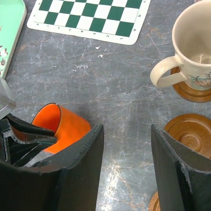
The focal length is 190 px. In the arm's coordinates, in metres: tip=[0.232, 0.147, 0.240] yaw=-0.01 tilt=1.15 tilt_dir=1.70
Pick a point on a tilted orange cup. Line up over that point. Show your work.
Tilted orange cup: at (62, 125)
Where the gripper would land: (163, 142)
Gap right in the picture ≈ -0.151 m
Gap up in the picture ≈ 0.024 m
Picture right, in the arm's axes = (cos(yaw), sin(yaw)) = (cos(-0.01), sin(-0.01)) = (1.000, -0.010)
Picture up, in the arm's axes = (-sin(yaw), cos(yaw)) = (0.010, 1.000)
Move = gap right × picture right + gap up × picture up = -0.151 × (1.000, -0.010) + 0.024 × (0.010, 1.000) = (-0.151, 0.026) m
Target = tip + move = (0.232, 0.147) + (-0.151, 0.026) = (0.081, 0.173) m
Distance to move = √((-0.151)² + 0.026²) = 0.153 m
Lined up to begin with (within 0.02 m)? 0.153 ≥ 0.02, so no
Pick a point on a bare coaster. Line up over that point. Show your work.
Bare coaster: at (195, 136)
Where the gripper would land: (163, 142)
Gap right in the picture ≈ 0.059 m
Gap up in the picture ≈ 0.009 m
Picture right, in the arm's axes = (cos(yaw), sin(yaw)) = (cos(-0.01), sin(-0.01)) = (1.000, -0.010)
Picture up, in the arm's axes = (-sin(yaw), cos(yaw)) = (0.010, 1.000)
Move = gap right × picture right + gap up × picture up = 0.059 × (1.000, -0.010) + 0.009 × (0.010, 1.000) = (0.059, 0.008) m
Target = tip + move = (0.232, 0.147) + (0.059, 0.008) = (0.291, 0.155) m
Distance to move = √(0.059² + 0.008²) = 0.060 m
Lined up to begin with (within 0.02 m)? 0.060 ≥ 0.02, so no
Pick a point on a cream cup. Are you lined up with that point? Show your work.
Cream cup: at (207, 39)
Where the gripper would land: (163, 142)
Gap right in the picture ≈ 0.088 m
Gap up in the picture ≈ 0.162 m
Picture right, in the arm's axes = (cos(yaw), sin(yaw)) = (cos(-0.01), sin(-0.01)) = (1.000, -0.010)
Picture up, in the arm's axes = (-sin(yaw), cos(yaw)) = (0.010, 1.000)
Move = gap right × picture right + gap up × picture up = 0.088 × (1.000, -0.010) + 0.162 × (0.010, 1.000) = (0.090, 0.161) m
Target = tip + move = (0.232, 0.147) + (0.090, 0.161) = (0.322, 0.308) m
Distance to move = √(0.090² + 0.161²) = 0.184 m
Lined up (within 0.02 m)? 0.184 ≥ 0.02, so no
